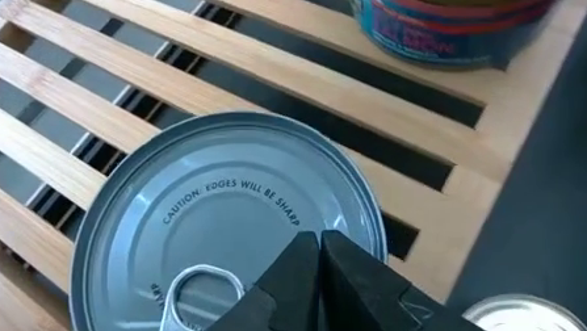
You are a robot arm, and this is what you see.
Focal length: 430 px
<question>what is distance of the spot at x=323, y=212 to the camera
(Unit: m)</question>
<answer>0.113 meters</answer>
<question>How much distance separates the camera from the spot at x=353, y=66 in m?</question>
<answer>0.178 meters</answer>
<question>Can you tell me whether the spot at x=280, y=217 or the spot at x=21, y=265 is closer to the camera?</question>
<answer>the spot at x=280, y=217</answer>
<question>Work out how far the spot at x=566, y=84 is from the camera's viewpoint. (Unit: m)</question>
<answer>0.326 meters</answer>
<question>At what distance from the camera does the spot at x=353, y=209 appear in m?</question>
<answer>0.113 meters</answer>
<question>In this picture, how far from the camera is the spot at x=290, y=196 in m?</question>
<answer>0.115 meters</answer>
<question>dist the spot at x=353, y=209 to the spot at x=290, y=196 in m?</question>
<answer>0.017 meters</answer>
